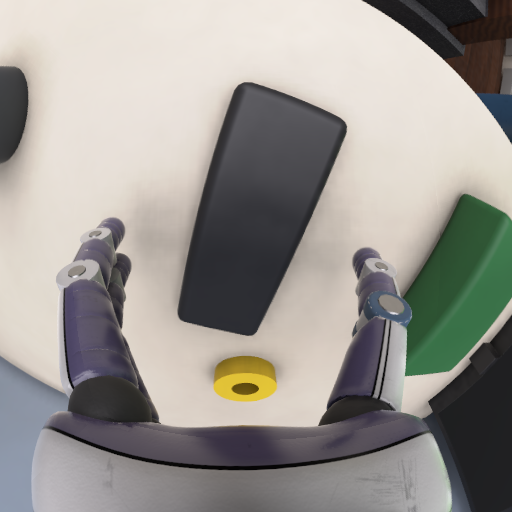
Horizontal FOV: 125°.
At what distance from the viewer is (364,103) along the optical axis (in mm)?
119

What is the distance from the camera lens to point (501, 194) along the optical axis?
0.148 metres

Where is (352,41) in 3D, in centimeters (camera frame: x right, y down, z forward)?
(6.2, -13.8, 9.6)

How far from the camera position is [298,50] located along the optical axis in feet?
0.335

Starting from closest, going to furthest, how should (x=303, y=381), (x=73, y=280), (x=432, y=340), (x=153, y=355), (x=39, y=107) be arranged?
(x=73, y=280) → (x=39, y=107) → (x=432, y=340) → (x=153, y=355) → (x=303, y=381)

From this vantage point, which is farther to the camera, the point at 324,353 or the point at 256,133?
the point at 324,353

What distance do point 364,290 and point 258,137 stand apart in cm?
9.4

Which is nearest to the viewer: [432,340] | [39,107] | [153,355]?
[39,107]

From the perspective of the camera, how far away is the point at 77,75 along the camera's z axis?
9.4 centimetres

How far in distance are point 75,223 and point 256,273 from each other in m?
0.151

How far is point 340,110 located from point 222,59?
0.080 meters

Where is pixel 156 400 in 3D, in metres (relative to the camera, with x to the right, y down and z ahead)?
(-0.152, 0.221, 0.288)

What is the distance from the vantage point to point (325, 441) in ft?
0.094

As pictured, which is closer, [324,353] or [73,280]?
[73,280]

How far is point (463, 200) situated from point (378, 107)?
4.45 inches

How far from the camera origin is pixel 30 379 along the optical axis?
28.6 cm

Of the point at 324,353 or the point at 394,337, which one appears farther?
the point at 324,353

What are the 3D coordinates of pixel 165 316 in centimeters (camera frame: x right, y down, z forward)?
(-8.3, 5.5, 19.8)

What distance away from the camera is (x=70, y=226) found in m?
0.149

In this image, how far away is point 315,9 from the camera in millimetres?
85

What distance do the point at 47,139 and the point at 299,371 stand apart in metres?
0.339

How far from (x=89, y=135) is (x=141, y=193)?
0.198 feet

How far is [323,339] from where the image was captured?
22.4 cm
